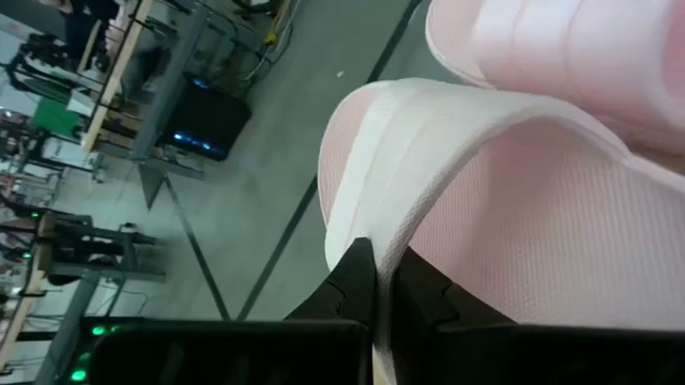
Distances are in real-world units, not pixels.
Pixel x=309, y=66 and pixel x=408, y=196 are 226.3 cm apart.
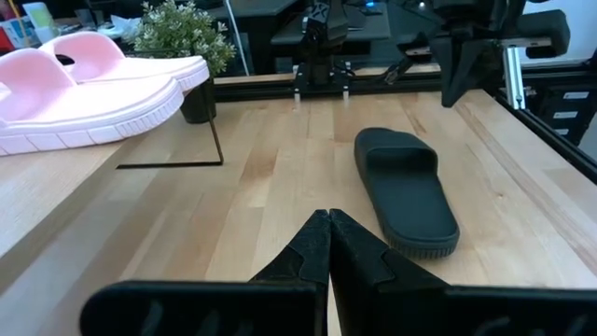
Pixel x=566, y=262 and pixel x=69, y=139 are 47.1 cm apart.
